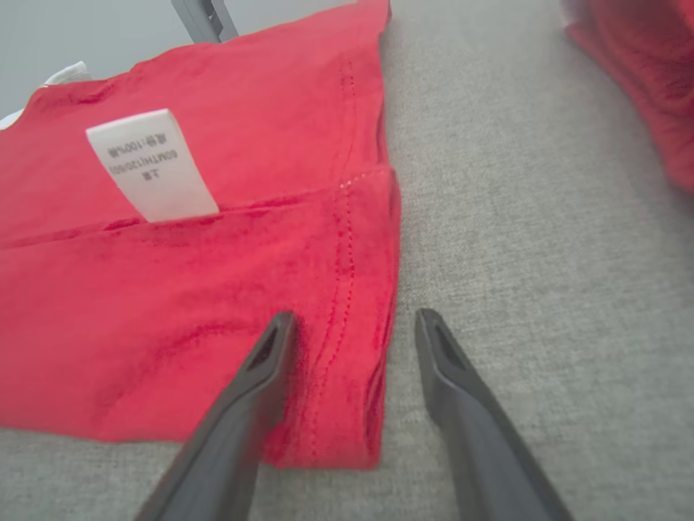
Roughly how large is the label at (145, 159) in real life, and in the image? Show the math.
True size ≈ 3.1 cm
Edge pixels: (126, 118), (174, 218)
Apparent size = √((174 - 126)² + (218 - 118)²) = 111 px
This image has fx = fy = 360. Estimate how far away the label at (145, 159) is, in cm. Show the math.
Distance = focal length × true size / apparent size = 360 × 3.1 / 111 = 10.1 cm
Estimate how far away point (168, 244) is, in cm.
12.8
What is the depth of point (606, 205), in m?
0.096
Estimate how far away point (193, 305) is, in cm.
11.2
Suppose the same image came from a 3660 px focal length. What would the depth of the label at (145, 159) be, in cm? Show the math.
Distance = focal length × true size / apparent size = 3660 × 3.1 / 111 = 102.2 cm
